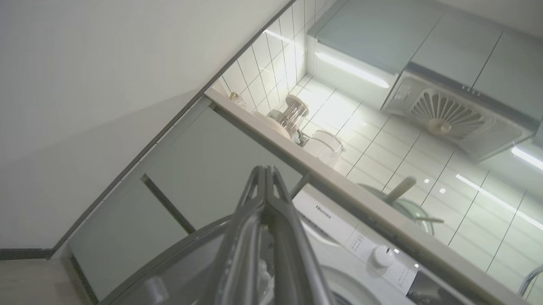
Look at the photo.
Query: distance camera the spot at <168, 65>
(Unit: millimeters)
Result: ~703 millimeters
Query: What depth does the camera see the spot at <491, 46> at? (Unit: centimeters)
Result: ~95.2 centimeters
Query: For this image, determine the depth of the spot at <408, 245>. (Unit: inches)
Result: ~22.5 inches
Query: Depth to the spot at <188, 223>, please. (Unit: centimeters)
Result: ~69.8 centimeters
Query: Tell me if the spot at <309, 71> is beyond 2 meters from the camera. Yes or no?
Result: no
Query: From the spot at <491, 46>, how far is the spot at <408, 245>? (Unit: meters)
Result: ~1.103 meters
